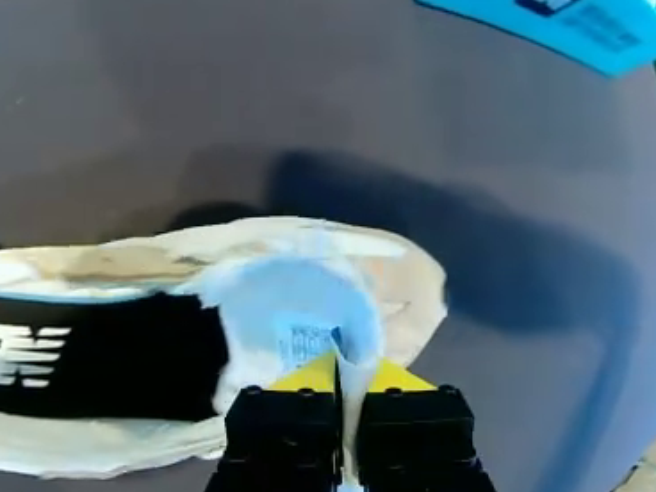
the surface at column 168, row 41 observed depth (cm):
19.2
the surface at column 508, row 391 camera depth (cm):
27.7
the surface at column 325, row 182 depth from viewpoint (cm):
22.6
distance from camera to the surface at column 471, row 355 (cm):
26.2
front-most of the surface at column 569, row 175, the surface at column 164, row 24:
surface at column 164, row 24
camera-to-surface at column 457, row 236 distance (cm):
26.1
